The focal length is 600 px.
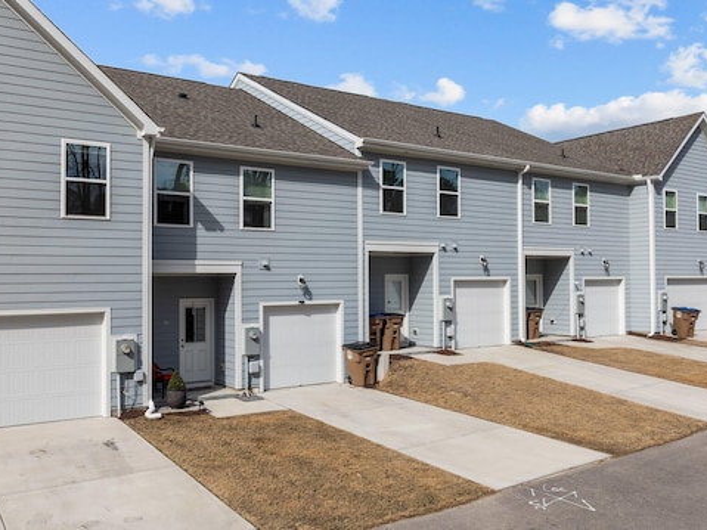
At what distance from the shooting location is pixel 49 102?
36.4 ft

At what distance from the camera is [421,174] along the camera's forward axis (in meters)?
17.6

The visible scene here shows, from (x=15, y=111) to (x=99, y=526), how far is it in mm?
7758

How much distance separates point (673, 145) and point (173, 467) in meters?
22.6

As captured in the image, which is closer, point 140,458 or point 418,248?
point 140,458

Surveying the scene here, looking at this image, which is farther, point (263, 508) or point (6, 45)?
point (6, 45)

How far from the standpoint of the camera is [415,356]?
16.9m

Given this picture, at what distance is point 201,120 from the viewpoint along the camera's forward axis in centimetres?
1479

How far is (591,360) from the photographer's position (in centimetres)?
1758

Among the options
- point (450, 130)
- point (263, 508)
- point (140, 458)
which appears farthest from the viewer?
point (450, 130)

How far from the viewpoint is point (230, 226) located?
46.1 ft

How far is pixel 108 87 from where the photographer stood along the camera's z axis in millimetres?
11477

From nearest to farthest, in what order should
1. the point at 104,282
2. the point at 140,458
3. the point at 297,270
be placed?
the point at 140,458 < the point at 104,282 < the point at 297,270

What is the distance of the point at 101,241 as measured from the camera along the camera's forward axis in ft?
37.9

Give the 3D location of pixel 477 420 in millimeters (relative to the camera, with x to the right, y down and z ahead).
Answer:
(2470, 3094, 12021)

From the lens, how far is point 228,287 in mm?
14411

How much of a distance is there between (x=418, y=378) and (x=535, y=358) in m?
4.59

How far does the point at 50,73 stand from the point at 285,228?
6086 millimetres

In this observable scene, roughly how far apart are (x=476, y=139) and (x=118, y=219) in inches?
511

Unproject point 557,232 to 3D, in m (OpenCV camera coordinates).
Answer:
(7.07, -1.13, 21.01)

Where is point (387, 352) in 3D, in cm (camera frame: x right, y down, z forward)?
(96, 247, 1702)

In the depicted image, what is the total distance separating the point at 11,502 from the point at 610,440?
952 centimetres

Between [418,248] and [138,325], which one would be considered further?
[418,248]
